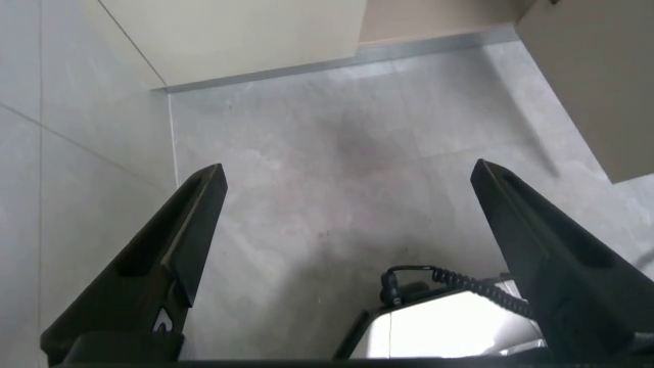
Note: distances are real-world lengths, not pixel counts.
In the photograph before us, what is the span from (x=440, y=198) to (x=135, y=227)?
62.5 centimetres

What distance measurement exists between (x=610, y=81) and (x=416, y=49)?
0.40m

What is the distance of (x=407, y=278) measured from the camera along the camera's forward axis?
2.360ft

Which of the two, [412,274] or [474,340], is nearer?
[474,340]

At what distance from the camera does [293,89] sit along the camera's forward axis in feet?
2.67

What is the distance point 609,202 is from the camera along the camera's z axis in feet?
2.58

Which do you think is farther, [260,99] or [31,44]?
[260,99]

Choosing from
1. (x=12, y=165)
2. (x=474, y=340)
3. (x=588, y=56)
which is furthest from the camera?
(x=588, y=56)

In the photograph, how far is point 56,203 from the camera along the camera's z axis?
1.169ft

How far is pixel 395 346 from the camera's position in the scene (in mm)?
455

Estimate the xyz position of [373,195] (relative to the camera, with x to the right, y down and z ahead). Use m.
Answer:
(0.109, 0.018, 0.764)

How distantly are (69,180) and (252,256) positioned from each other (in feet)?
1.31

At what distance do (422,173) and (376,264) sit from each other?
240mm

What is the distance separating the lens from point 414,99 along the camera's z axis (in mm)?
825

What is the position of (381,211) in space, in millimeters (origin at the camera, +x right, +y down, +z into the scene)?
(126, 53, 757)

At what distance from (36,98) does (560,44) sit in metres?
0.86

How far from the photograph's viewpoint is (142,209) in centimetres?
56.2

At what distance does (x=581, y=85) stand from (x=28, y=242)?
2.944ft

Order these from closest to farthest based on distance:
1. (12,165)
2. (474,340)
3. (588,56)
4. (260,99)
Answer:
(12,165)
(474,340)
(588,56)
(260,99)

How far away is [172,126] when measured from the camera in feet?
2.51

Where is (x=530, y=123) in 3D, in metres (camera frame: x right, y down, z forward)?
(0.516, -0.164, 0.826)

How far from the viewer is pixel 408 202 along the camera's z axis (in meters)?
0.76

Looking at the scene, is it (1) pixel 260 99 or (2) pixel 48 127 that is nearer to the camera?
(2) pixel 48 127
